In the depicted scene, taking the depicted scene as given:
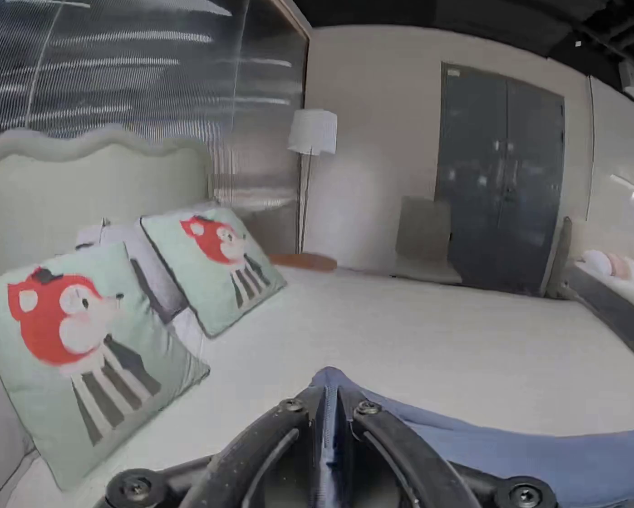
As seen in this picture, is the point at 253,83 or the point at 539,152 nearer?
the point at 253,83

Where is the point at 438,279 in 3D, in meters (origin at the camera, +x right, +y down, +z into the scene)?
(0.707, 0.137, 1.385)

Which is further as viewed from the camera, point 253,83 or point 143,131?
point 253,83

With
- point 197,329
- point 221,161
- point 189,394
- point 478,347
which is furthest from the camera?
point 221,161

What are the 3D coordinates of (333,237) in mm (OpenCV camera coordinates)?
(174, -175, 2689)

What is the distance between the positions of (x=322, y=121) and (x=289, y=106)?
69.3cm

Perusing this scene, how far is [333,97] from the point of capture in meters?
2.371

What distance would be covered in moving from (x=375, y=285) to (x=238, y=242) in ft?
1.836

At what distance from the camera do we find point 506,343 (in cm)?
59.5

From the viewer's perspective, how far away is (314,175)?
2.591m

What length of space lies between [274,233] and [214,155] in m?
0.963

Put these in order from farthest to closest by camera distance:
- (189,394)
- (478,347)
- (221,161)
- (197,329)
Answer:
(221,161), (197,329), (478,347), (189,394)

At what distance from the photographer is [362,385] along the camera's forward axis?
48.2 cm

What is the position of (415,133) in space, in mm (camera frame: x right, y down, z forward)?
(935, -1204, 2242)

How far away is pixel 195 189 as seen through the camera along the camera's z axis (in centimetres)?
115.2

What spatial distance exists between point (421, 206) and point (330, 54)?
198.9 cm

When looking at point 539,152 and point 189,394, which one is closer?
point 189,394

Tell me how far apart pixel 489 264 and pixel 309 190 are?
2.070 metres

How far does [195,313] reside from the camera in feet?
2.142

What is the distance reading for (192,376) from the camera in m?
0.461

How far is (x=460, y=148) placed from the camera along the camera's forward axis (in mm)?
2156

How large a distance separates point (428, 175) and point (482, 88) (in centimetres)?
115.0

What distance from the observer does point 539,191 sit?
1979mm
